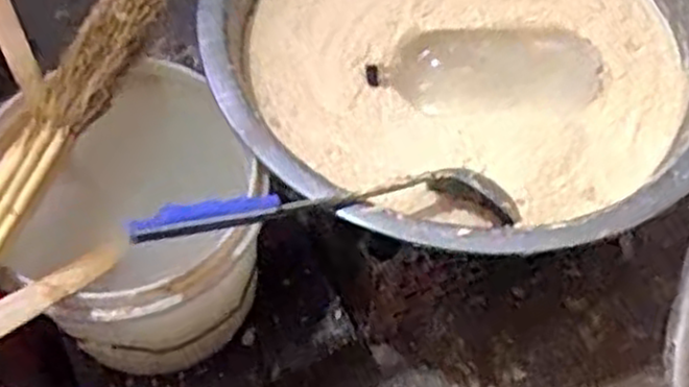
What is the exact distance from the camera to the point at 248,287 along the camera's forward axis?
2.584 ft

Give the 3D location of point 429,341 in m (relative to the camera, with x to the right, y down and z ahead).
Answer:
(0.106, 0.185, 1.001)

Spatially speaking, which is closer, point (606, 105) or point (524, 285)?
point (606, 105)

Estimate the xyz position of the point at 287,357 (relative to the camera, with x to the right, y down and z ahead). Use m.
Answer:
(-0.063, 0.181, 0.889)

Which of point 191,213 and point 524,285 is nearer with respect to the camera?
point 191,213

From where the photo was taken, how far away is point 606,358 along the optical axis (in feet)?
3.390

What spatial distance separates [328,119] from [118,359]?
0.313 metres

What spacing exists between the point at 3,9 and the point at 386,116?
38.1 cm

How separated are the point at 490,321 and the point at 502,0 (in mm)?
397

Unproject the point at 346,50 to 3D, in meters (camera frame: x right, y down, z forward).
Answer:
(0.002, -0.149, 0.844)

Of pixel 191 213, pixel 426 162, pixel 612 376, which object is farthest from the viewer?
pixel 612 376

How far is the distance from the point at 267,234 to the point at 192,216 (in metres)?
0.328

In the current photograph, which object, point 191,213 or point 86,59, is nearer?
point 191,213

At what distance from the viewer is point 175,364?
0.829 metres

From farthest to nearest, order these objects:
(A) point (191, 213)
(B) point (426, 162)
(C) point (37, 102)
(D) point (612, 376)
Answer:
(D) point (612, 376) > (B) point (426, 162) > (C) point (37, 102) > (A) point (191, 213)

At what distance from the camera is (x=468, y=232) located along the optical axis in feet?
2.202

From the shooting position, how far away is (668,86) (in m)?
0.849

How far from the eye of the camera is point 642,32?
86.6cm

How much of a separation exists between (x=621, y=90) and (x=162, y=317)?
1.691 feet

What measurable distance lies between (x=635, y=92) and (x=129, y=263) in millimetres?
537

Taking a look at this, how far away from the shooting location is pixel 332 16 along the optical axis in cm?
86.6

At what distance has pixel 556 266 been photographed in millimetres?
1062

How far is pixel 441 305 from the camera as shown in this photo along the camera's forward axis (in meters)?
1.002
